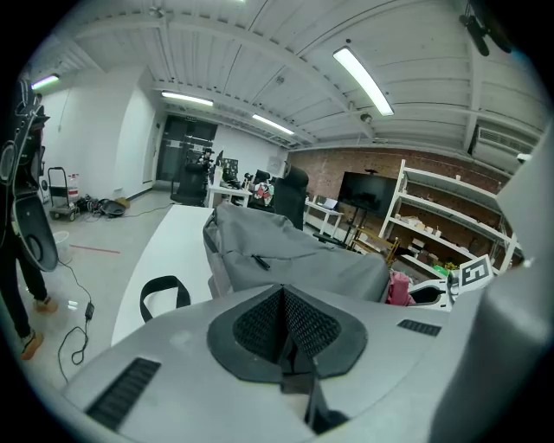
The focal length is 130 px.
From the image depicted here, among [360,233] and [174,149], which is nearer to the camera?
[360,233]

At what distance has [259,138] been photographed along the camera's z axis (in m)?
4.493

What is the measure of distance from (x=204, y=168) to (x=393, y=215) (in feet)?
12.815

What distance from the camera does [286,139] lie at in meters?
4.288

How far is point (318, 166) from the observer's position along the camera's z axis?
13.108ft

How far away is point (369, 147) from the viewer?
8.563 feet

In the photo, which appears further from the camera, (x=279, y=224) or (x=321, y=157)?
(x=321, y=157)

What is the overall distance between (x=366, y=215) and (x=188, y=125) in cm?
608.2

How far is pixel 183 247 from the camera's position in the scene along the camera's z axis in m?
0.299

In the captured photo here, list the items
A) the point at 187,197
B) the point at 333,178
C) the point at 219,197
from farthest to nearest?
the point at 333,178
the point at 219,197
the point at 187,197

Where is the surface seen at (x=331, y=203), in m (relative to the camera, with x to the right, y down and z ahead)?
(1.286, -0.444, 3.189)

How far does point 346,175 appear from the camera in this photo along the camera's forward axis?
2.756m

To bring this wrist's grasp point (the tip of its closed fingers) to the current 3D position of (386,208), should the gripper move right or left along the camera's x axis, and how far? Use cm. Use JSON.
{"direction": "right", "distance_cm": 198.0}

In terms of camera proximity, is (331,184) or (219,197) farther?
(331,184)

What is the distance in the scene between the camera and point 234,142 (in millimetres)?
4151

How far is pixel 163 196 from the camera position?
288.3 cm

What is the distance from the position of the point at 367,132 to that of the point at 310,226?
114.96 inches

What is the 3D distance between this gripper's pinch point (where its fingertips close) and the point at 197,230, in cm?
42.2

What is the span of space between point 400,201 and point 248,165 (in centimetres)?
473.0

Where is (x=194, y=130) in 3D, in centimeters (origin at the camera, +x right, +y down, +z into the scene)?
(-300.1, -318.9, 355.7)

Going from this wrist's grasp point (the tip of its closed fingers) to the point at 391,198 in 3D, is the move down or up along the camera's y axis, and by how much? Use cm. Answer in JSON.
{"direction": "up", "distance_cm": 47.4}

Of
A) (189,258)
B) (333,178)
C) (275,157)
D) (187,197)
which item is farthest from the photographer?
(275,157)

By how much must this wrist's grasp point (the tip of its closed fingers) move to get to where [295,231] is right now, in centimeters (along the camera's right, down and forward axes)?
(4.1, -2.1, 30.8)

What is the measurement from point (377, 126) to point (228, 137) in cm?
449.2

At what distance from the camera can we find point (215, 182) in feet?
5.392

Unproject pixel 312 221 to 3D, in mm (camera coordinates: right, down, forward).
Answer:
(1000, -5, 3954)

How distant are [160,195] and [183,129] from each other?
2518 millimetres
